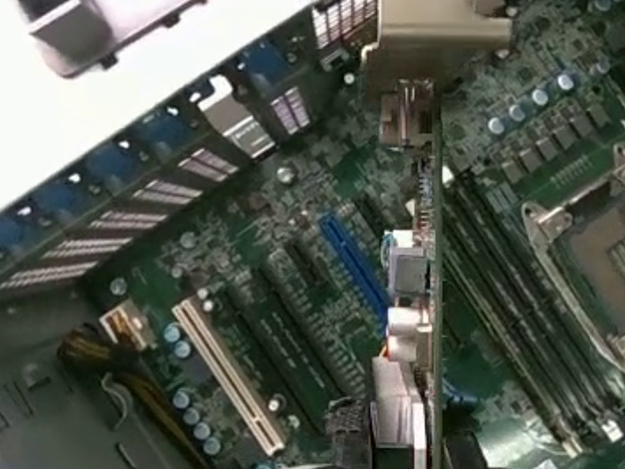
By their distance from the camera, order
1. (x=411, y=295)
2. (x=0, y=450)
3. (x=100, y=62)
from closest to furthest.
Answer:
(x=411, y=295) < (x=0, y=450) < (x=100, y=62)

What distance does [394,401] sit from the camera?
14.5 centimetres

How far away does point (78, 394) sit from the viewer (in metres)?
0.292

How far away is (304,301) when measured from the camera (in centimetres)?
34.7

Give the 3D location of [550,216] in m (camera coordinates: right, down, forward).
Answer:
(0.118, -0.009, 0.336)

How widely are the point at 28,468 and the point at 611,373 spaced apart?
263mm

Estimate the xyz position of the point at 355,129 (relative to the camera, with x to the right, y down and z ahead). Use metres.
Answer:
(0.022, -0.053, 0.346)

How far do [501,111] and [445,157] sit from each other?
1.44 inches

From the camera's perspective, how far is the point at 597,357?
1.105 feet

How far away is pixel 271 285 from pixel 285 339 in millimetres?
30

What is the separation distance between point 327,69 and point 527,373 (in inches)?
7.01

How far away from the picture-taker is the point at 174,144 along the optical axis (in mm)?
241

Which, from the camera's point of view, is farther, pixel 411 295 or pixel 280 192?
pixel 280 192

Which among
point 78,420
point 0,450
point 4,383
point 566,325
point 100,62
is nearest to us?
point 0,450

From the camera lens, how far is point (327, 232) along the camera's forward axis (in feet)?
1.108

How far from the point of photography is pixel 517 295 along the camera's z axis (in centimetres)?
33.6

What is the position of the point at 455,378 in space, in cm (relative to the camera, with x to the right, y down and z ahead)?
(7.2, 7.2, 34.2)

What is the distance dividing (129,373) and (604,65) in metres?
0.272

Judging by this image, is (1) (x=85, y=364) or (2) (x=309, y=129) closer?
(1) (x=85, y=364)

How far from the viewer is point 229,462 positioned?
34.7 centimetres

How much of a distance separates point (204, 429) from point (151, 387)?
0.111ft

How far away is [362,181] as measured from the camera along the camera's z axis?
1.135ft

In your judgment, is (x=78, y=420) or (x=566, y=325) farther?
(x=566, y=325)
